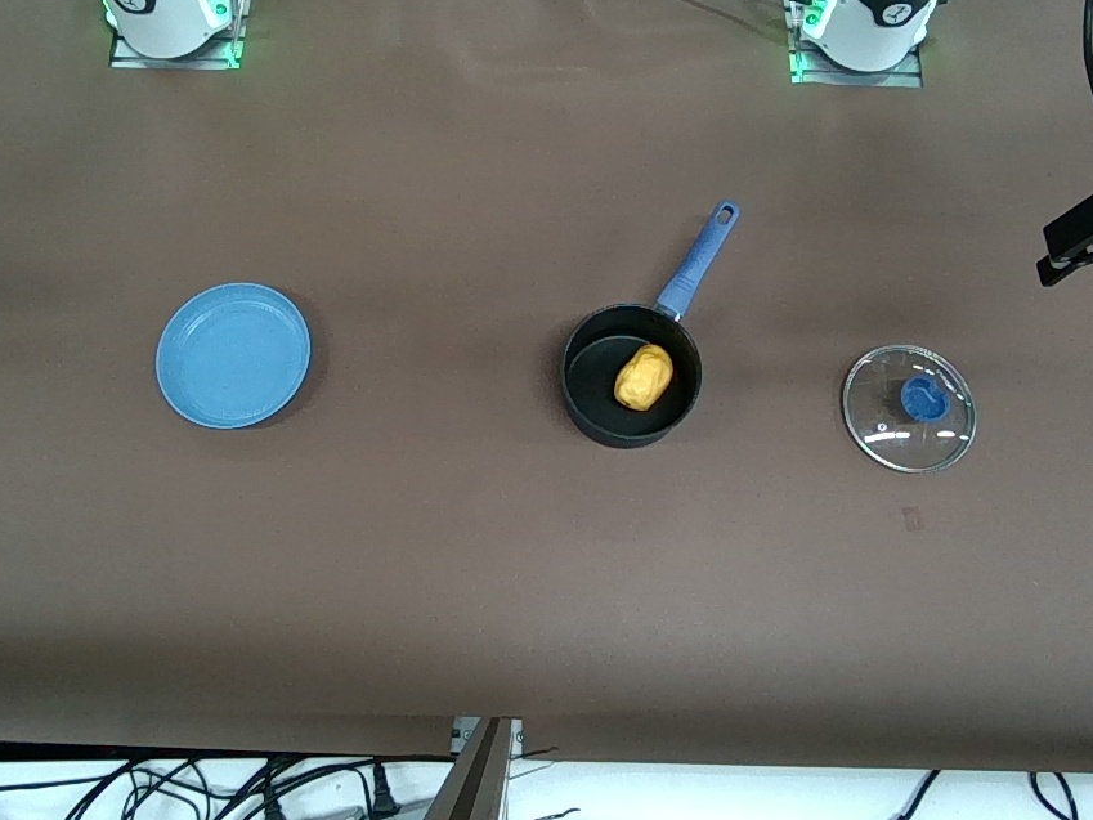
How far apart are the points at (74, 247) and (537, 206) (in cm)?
64.6
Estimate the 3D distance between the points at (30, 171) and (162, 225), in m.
0.221
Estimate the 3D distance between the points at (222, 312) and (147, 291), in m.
0.112
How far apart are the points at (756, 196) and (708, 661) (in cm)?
62.8
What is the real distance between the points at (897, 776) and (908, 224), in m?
0.706
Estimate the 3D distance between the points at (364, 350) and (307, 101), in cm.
40.1
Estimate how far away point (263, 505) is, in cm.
104.5
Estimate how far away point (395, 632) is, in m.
0.996
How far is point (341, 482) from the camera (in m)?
1.054
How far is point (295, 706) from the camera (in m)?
0.970
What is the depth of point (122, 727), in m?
0.961
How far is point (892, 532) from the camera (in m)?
1.034
